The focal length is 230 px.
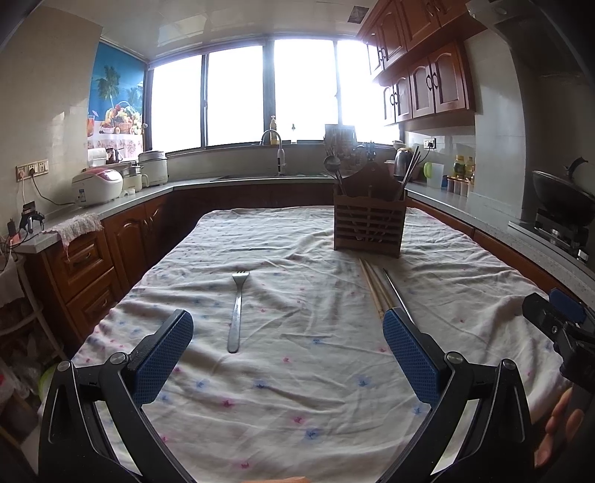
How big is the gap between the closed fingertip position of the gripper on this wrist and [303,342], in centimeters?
13.0

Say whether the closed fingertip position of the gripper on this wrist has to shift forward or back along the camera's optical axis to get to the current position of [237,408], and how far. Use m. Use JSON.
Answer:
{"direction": "forward", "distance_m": 0.025}

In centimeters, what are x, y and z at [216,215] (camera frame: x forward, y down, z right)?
(74.0, -9.6, -23.3)

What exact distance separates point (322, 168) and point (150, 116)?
6.290 feet

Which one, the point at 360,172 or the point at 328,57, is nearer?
the point at 360,172

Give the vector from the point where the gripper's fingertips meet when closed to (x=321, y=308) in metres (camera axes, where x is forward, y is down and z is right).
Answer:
(0.162, 0.050, 0.047)

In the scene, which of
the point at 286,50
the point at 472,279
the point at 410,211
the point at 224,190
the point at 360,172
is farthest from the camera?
the point at 286,50

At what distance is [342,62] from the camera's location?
67.05 inches

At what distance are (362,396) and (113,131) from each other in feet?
7.569

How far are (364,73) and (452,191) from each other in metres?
1.496

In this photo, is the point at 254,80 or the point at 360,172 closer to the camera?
the point at 360,172

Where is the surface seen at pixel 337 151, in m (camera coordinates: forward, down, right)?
(1.685, -0.730, 0.406)

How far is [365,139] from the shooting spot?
1953 millimetres

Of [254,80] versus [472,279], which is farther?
[254,80]

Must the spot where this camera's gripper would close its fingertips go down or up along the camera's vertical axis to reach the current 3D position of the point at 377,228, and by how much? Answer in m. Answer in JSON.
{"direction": "up", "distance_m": 0.066}

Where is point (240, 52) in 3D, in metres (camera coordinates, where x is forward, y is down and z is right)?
(1.685, -1.941, -0.462)

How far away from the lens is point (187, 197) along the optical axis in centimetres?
146.6

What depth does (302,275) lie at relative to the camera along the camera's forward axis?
377 millimetres

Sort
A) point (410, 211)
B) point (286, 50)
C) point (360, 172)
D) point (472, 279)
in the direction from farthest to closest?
point (286, 50), point (410, 211), point (360, 172), point (472, 279)

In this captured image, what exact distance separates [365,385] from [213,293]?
24.4 centimetres

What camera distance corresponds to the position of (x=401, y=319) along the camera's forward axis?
0.092 metres

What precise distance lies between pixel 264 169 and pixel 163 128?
1.249m

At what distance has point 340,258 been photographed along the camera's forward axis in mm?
432

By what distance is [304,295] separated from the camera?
322 millimetres

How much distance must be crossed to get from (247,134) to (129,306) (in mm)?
2083

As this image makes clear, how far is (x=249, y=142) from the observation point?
79.05 inches

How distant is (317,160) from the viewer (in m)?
1.863
